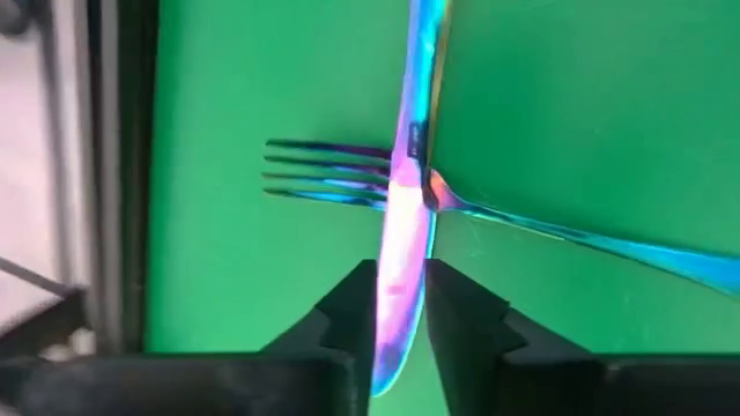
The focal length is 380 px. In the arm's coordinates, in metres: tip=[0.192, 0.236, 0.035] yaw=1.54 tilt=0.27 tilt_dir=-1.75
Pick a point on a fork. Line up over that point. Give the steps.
Fork: at (710, 269)
Spot straight below the gripper: (424, 237)
Offset right in the image ≈ 0.091 m
Offset up in the image ≈ -0.003 m
Image right, in the arm's axes = (cos(yaw), sin(yaw)) = (cos(1.54), sin(1.54)) = (0.031, 1.000)
Image up, in the arm's axes = (-sin(yaw), cos(yaw)) = (-1.000, 0.031)
Move = offset right * image right + offset up * image up = 0.091 * (0.031, 1.000) + (-0.003) * (-1.000, 0.031) = (0.006, 0.091) m
Target = tip + move = (0.192, 0.236) + (0.006, 0.091) = (0.198, 0.327) m
Length of the move = sqrt(0.006^2 + 0.091^2) = 0.091 m
Lined up to begin with (within 0.02 m)? 0.091 >= 0.02, so no
